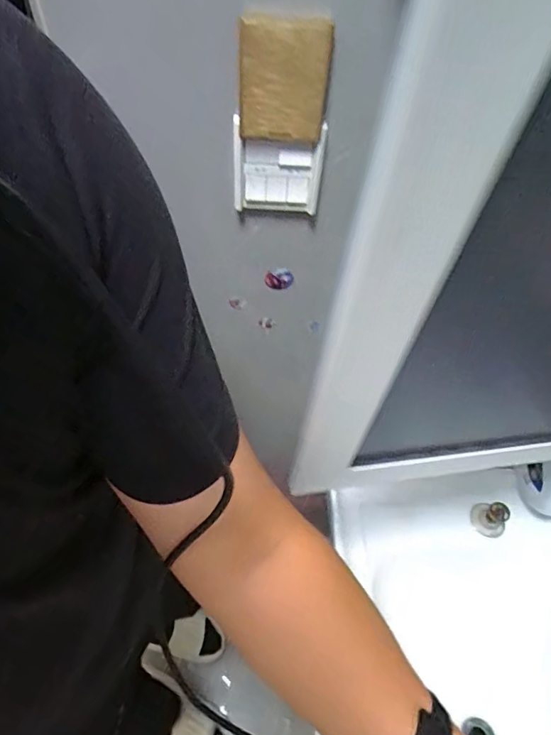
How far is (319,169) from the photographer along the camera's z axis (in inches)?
18.05

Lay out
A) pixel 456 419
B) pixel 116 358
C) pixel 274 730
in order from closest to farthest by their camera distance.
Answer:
1. pixel 116 358
2. pixel 456 419
3. pixel 274 730

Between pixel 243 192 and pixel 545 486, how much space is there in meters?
0.67

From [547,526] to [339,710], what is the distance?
661mm

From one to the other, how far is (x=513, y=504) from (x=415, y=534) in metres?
0.18

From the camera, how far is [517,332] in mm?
625

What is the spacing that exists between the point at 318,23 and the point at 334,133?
0.311ft

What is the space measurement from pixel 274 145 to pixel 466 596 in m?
0.81

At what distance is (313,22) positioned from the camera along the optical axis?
1.178 feet

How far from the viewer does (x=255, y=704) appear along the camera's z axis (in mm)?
1228

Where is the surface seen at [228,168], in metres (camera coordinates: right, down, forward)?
(-0.047, -0.199, 0.462)

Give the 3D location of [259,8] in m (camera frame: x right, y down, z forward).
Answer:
(-0.012, -0.275, 0.354)

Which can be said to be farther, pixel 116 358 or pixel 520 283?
pixel 520 283

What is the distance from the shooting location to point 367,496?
850 millimetres

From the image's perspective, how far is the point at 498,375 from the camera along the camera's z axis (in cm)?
70.7

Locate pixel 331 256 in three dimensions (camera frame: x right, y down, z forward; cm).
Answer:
(6.8, -13.4, 55.7)

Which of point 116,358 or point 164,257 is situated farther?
point 116,358

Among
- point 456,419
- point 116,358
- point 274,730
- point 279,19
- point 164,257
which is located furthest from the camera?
point 274,730

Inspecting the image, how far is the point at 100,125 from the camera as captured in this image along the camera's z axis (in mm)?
202

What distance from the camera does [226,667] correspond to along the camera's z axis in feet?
4.19

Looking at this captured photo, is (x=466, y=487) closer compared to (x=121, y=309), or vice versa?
(x=121, y=309)

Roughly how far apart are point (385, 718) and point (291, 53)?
49.5 cm

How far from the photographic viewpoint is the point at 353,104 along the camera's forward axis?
407 mm
